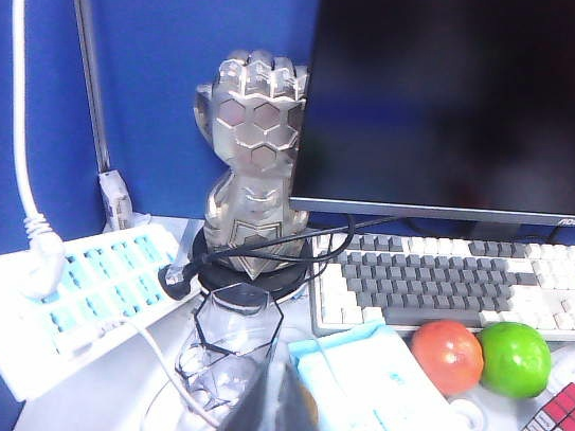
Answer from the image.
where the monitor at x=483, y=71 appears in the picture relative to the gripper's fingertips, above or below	above
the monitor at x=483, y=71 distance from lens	40.0 cm
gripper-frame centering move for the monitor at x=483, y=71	right: 14.0 cm / down: 3.7 cm
